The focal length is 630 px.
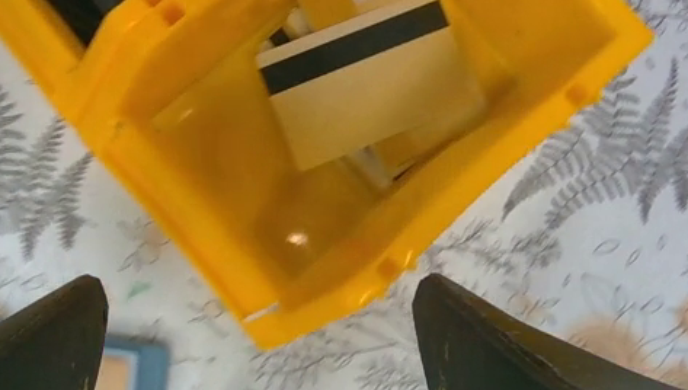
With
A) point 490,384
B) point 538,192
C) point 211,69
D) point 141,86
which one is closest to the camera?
point 490,384

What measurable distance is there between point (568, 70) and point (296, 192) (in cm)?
12.0

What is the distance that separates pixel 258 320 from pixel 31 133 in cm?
13.7

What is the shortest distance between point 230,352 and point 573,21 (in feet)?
0.640

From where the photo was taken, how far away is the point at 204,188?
279mm

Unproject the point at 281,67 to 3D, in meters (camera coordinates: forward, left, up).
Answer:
(0.270, 0.028, 0.054)

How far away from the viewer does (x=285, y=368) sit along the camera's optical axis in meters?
0.285

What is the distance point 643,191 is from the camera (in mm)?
313

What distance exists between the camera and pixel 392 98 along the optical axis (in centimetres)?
27.8

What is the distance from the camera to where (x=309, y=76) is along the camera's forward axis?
0.272 meters

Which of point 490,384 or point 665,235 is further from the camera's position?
point 665,235

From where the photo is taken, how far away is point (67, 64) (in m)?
0.235

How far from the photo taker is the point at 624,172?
0.312m

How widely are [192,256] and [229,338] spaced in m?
0.054

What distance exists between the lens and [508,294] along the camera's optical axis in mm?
302

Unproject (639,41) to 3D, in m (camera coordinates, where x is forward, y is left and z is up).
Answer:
(0.230, -0.100, 0.052)

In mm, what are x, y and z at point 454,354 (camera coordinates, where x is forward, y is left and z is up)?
(121, -20, -30)

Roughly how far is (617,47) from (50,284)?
0.248 meters

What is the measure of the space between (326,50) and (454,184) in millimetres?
91

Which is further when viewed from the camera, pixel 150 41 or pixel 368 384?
pixel 368 384

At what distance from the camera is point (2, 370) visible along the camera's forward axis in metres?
0.084

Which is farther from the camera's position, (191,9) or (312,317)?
(312,317)

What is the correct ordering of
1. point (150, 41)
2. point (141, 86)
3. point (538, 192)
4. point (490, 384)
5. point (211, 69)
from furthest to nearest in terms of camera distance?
point (538, 192)
point (211, 69)
point (141, 86)
point (150, 41)
point (490, 384)
